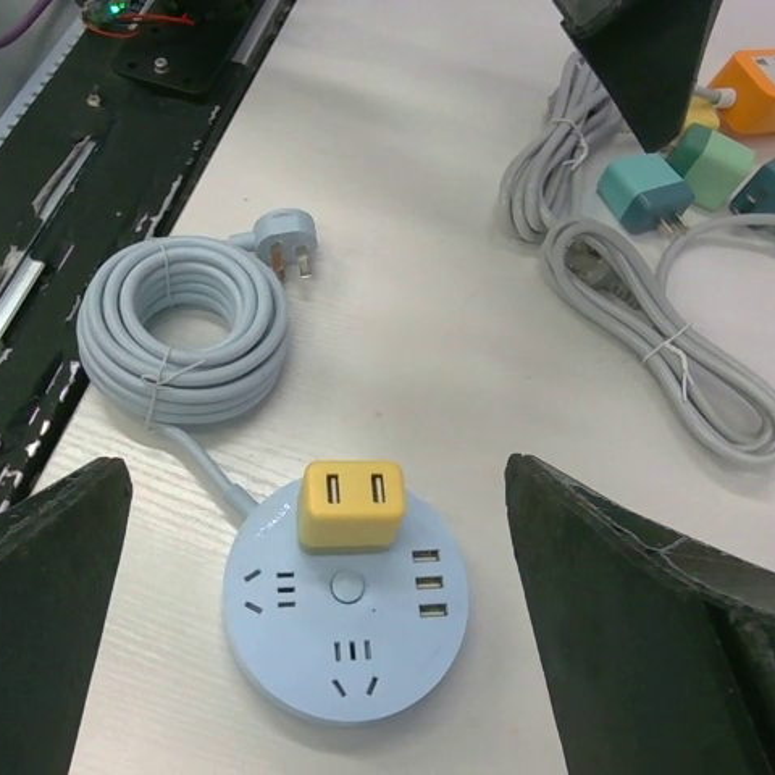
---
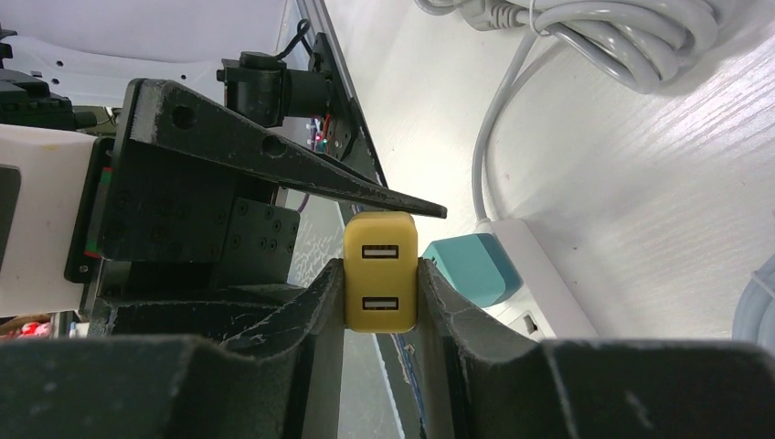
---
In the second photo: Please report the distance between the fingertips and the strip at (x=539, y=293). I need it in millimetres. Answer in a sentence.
The separation between the fingertips and the strip at (x=539, y=293) measures 125 millimetres.
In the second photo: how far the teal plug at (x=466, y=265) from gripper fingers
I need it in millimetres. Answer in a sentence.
Measured at the fingertips, my distance to the teal plug at (x=466, y=265) is 90 millimetres.
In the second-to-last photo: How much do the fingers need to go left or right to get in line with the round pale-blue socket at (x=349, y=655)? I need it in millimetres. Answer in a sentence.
The off-center distance of the round pale-blue socket at (x=349, y=655) from the gripper centerline is 13 millimetres right.
